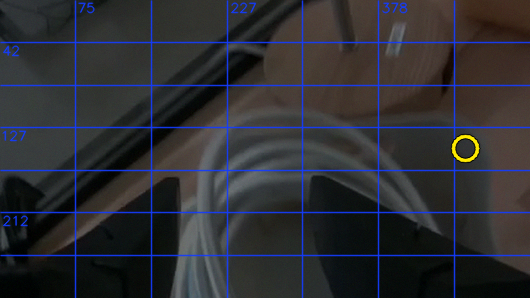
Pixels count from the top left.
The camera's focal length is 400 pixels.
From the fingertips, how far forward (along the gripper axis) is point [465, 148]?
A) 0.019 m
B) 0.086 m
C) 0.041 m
B) 0.086 m
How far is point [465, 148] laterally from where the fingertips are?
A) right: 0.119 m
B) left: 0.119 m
A) right: 0.119 m
